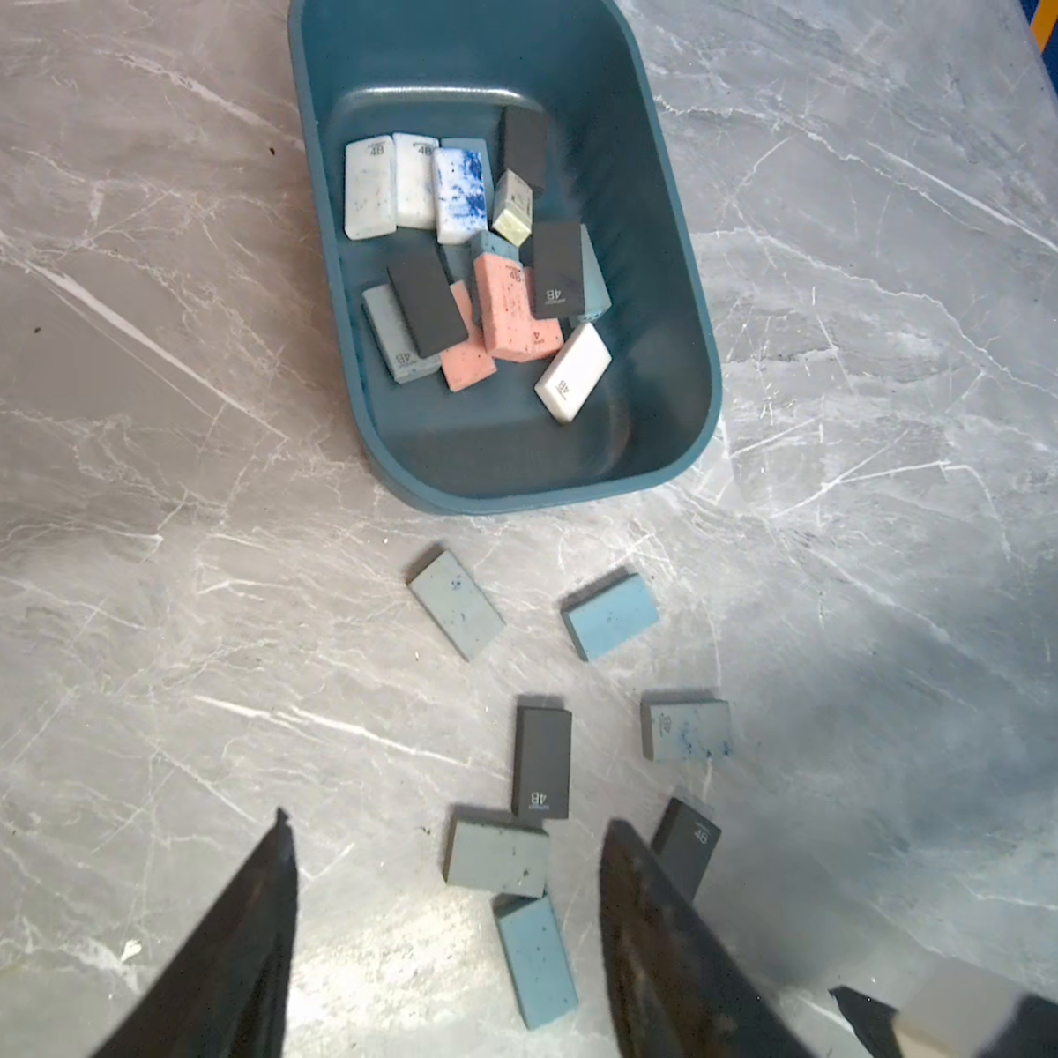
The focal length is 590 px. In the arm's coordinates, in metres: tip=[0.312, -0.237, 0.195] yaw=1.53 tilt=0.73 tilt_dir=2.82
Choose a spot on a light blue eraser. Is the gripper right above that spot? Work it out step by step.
Light blue eraser: pixel (446, 589)
Spot straight below the gripper: (356, 731)
Gap right in the image ≈ 0.039 m
Gap up in the image ≈ 0.060 m
Image right, in the arm's axes = (cos(yaw), sin(yaw)) = (cos(1.53), sin(1.53)) = (0.041, 0.999)
Image up, in the arm's axes = (-sin(yaw), cos(yaw)) = (-0.999, 0.041)
Move = gap right · image right + gap up · image up = 0.039 · (0.041, 0.999) + 0.060 · (-0.999, 0.041) = (-0.058, 0.041) m
Goal = tip + move = (0.312, -0.237) + (-0.058, 0.041) = (0.254, -0.196) m
Distance to move = √((-0.058)² + 0.041²) = 0.071 m
Lined up (within 0.02 m)? 0.071 ≥ 0.02, so no
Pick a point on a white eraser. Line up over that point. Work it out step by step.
White eraser: pixel (581, 361)
Spot straight below the gripper: (356, 731)
Gap right in the image ≈ 0.105 m
Gap up in the image ≈ 0.167 m
Image right, in the arm's axes = (cos(yaw), sin(yaw)) = (cos(1.53), sin(1.53)) = (0.041, 0.999)
Image up, in the arm's axes = (-sin(yaw), cos(yaw)) = (-0.999, 0.041)
Move = gap right · image right + gap up · image up = 0.105 · (0.041, 0.999) + 0.167 · (-0.999, 0.041) = (-0.163, 0.112) m
Goal = tip + move = (0.312, -0.237) + (-0.163, 0.112) = (0.149, -0.125) m
Distance to move = √((-0.163)² + 0.112²) = 0.198 m
Lined up before moving (within 0.02 m)? 0.198 ≥ 0.02, so no
